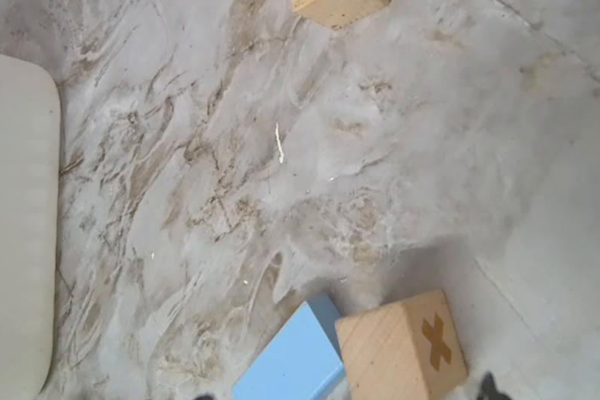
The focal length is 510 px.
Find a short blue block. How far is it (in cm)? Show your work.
Position in the image: (293, 373)
Edge pixels: (263, 350), (322, 398)
Apparent size = sqrt((322 - 263)^2 + (398 - 350)^2) = 76 px
Real size: about 3.1 cm
Depth = focal length * real size / apparent size = 510 * 3.1 / 76 = 20.8 cm
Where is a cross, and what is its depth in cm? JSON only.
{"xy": [440, 353], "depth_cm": 17.1}
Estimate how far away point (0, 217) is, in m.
0.315
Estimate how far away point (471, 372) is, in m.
0.180
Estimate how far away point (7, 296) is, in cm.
31.5
